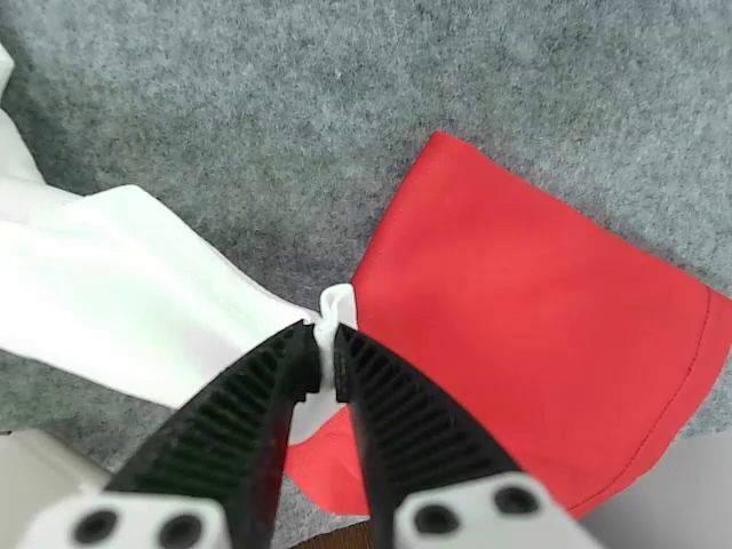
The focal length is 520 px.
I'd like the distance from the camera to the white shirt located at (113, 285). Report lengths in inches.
Maybe 6 in.

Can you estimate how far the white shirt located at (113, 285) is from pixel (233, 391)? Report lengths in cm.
approx 7 cm

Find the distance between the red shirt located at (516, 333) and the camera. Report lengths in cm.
I'd estimate 21 cm.

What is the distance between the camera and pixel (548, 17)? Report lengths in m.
It's roughly 0.19 m from the lens.

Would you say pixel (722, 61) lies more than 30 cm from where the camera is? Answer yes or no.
no

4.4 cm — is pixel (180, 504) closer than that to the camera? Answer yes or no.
no

